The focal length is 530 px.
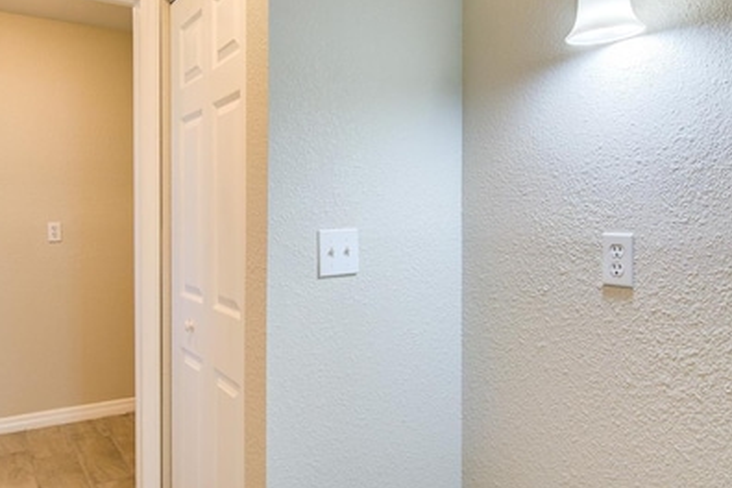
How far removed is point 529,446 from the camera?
1.29 m

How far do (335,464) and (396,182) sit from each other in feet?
2.28

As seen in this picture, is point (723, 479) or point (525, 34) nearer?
point (723, 479)

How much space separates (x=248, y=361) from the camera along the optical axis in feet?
4.15

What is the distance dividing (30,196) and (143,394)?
68.8 inches

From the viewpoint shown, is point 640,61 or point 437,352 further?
point 437,352

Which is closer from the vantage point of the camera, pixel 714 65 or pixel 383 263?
pixel 714 65

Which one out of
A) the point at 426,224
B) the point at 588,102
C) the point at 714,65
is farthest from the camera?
the point at 426,224

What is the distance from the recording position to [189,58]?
66.7 inches

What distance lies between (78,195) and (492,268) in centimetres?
273

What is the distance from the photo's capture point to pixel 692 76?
3.17 ft

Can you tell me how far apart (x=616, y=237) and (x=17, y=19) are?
3.28 meters

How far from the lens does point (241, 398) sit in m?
1.37

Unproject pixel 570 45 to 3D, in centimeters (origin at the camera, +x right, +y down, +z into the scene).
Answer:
(43, -42, 115)

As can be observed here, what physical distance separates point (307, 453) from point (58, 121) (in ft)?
8.93

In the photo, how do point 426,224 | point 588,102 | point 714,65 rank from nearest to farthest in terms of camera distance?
point 714,65
point 588,102
point 426,224

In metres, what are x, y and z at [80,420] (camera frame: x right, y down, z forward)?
(-1.74, 1.07, 3.18)

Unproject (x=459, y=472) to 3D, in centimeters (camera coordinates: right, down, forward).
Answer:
(25, 61, 148)

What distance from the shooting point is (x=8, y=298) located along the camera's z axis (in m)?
2.94

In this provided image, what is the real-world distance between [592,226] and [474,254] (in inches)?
13.1

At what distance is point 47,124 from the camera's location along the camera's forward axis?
2.98 m

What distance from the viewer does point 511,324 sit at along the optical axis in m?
1.32

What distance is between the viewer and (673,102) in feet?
3.27
